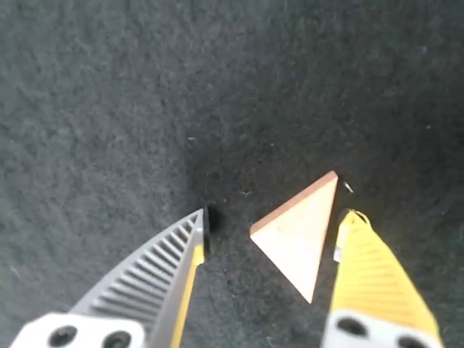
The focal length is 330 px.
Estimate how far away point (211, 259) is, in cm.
12.5
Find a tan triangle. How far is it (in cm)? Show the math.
Location: (288, 235)
Edges: (255, 222), (324, 237)
Size in the image = √((324 - 255)² + (237 - 222)²) = 71 px
Real size ≈ 2.4 cm
Distance = focal length · real size / size in the image = 330 · 2.4 / 71 = 11.2 cm
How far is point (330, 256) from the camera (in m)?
0.120
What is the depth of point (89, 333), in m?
0.070
